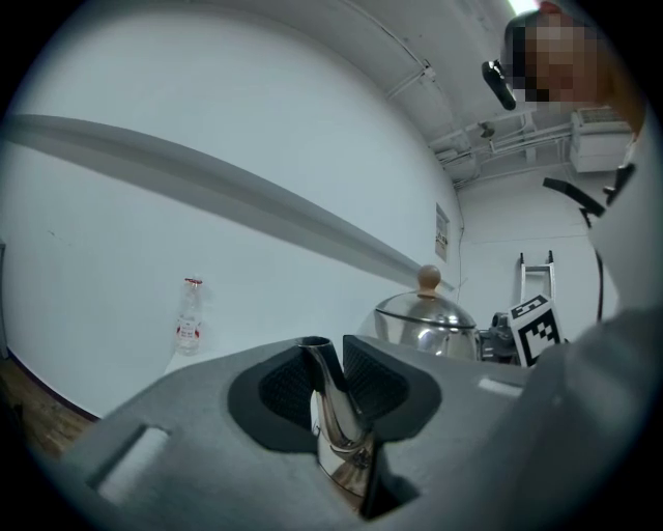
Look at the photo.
Point 393,208 is at a depth of 91 centimeters.
Straight-line distance, point 223,200 to point 317,163: 43 centimeters.
The distance between the lens and point 247,274 is 61 centimeters.
Point 432,157 has a depth from the camera of 150 centimeters.
Taking depth into account, point 261,313 and point 455,276 are 210 centimeters apart.
Point 455,276 lies at roughly 165 centimeters from the camera.
The range from the camera to point 261,313 is 63 centimeters.
